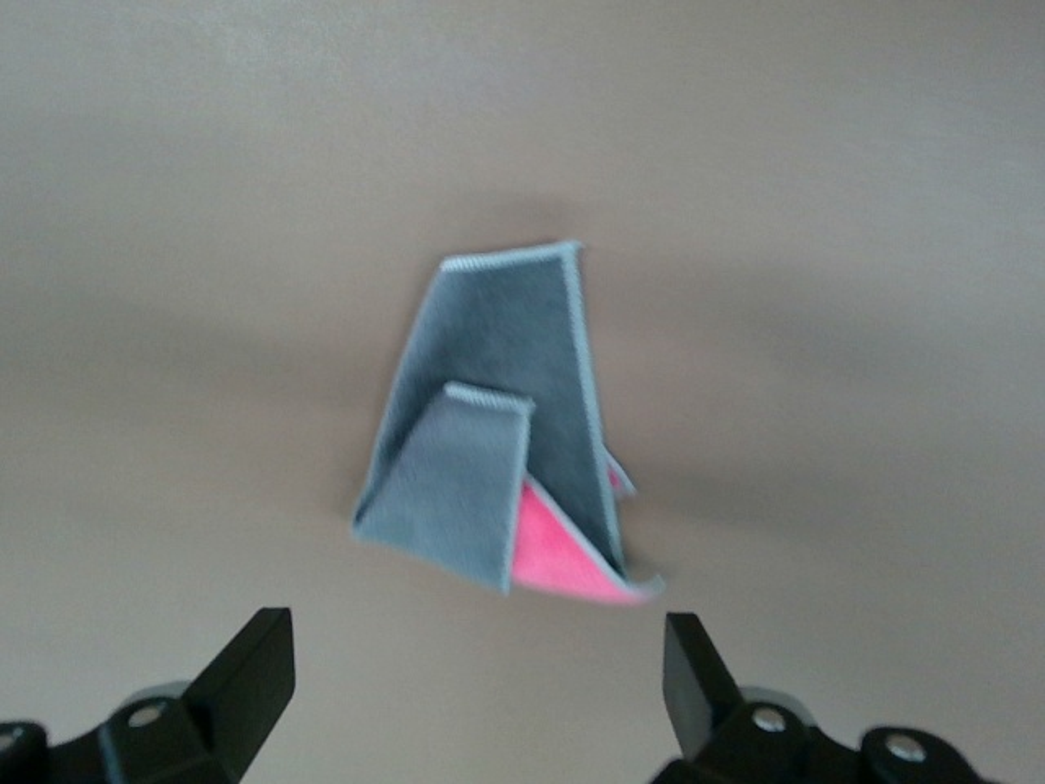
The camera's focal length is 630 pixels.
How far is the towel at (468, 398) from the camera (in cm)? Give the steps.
Actual span ≈ 17.3 cm
Edges: (438, 270), (512, 581)
Span in pixels = √((512 − 438)² + (581 − 270)²) = 320 px
Distance from the camera = focal length × actual span ÷ span in pixels = 630 × 17.3 ÷ 320 = 34.1 cm
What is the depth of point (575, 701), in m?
0.41
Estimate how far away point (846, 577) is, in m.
0.36
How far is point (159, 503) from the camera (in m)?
0.37
